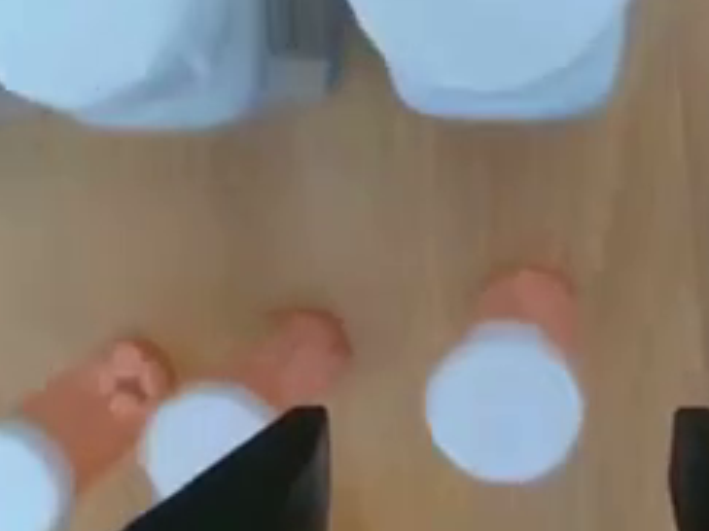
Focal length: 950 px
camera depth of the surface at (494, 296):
0.21 m
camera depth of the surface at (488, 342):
0.16 m
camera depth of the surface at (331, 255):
0.23 m
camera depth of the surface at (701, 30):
0.24 m
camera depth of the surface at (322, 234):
0.23 m
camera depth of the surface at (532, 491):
0.23 m
